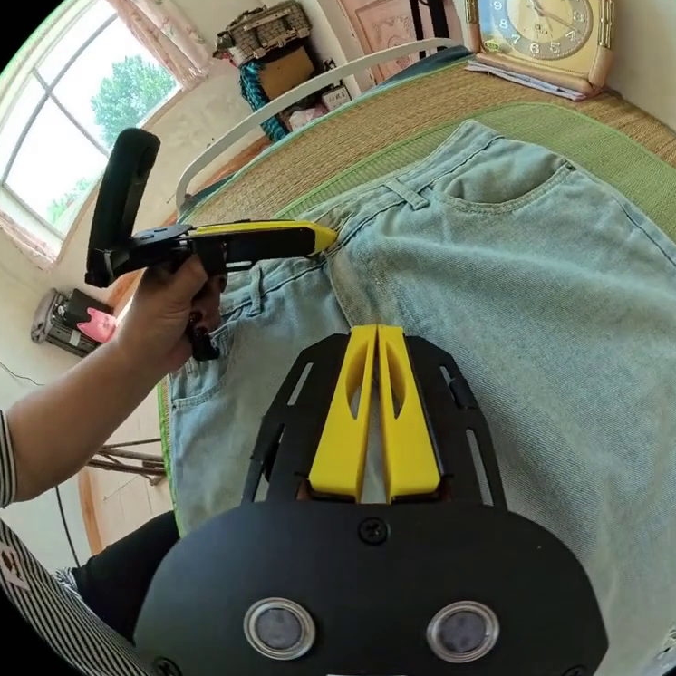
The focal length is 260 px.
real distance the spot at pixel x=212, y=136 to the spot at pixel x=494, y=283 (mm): 2535
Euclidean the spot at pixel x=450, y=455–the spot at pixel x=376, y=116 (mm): 523
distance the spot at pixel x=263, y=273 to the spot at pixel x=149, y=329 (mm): 125
